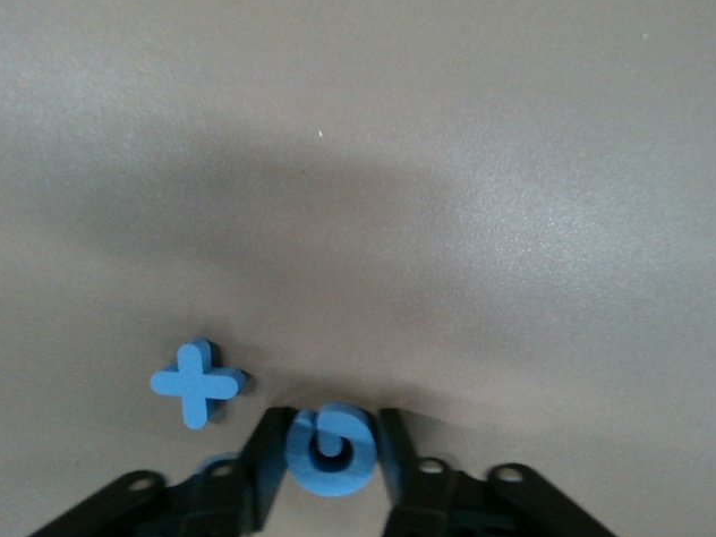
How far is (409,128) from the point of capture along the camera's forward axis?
141mm

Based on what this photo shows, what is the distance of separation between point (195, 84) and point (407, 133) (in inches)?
2.77

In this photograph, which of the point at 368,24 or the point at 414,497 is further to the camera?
the point at 368,24

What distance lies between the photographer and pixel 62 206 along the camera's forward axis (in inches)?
5.86

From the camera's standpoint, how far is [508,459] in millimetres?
155

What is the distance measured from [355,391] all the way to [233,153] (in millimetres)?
91

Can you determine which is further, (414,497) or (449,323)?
(449,323)

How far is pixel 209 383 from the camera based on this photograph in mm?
146

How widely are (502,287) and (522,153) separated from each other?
0.044 metres

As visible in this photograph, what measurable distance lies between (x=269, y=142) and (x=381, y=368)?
0.279ft

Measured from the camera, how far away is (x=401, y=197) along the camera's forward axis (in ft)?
0.473

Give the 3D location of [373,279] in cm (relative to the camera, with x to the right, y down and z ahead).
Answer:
(0.5, 0.4, 14.8)

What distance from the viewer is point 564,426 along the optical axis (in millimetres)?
153

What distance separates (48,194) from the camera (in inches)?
5.85

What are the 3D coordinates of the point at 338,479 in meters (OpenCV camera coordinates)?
(-0.007, 0.070, 0.145)

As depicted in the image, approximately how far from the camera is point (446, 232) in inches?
5.72

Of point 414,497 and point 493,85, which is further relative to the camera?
point 493,85

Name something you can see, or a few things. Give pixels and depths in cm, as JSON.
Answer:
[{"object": "blue plus", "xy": [194, 382], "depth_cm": 14.7}]
